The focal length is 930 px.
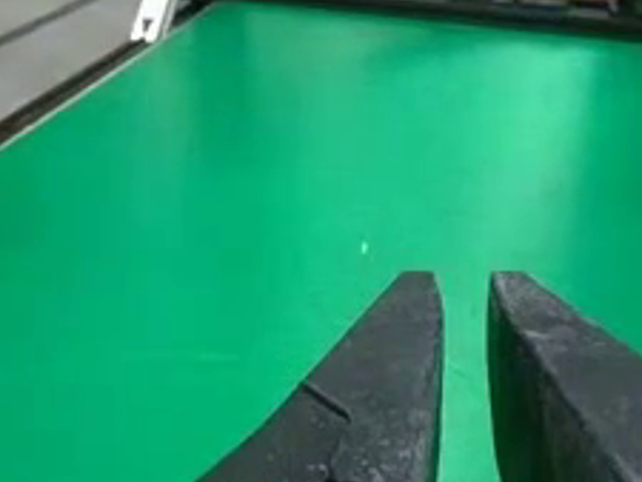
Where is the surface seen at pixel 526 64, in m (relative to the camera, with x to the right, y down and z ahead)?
(0.150, -0.129, 0.658)

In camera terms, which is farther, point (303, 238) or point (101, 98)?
point (101, 98)

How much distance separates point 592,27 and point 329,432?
707mm

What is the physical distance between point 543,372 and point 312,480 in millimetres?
28

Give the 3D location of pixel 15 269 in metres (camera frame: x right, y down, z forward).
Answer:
(-0.135, 0.012, 0.429)

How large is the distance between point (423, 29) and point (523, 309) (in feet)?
2.184

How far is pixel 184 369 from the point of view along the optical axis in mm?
366

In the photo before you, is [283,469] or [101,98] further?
[101,98]

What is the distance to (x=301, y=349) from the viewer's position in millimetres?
375

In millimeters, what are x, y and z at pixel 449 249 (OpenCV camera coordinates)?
(62, 3, 439)

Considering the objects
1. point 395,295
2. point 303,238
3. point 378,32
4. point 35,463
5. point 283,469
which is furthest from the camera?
point 378,32

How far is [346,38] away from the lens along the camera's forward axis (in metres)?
0.712

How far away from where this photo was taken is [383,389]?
7.6 cm

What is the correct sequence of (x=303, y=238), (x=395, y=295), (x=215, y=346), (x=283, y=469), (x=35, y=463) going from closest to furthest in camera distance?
(x=283, y=469), (x=395, y=295), (x=35, y=463), (x=215, y=346), (x=303, y=238)

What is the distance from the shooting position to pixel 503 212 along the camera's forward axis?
1.538 ft

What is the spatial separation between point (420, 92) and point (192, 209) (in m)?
0.209

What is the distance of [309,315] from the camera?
394mm

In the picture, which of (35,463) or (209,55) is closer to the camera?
(35,463)

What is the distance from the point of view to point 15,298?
40.9cm

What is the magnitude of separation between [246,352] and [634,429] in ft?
1.020

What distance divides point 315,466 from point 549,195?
442 millimetres

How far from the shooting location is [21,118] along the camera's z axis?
0.584m

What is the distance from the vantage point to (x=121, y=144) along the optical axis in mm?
546
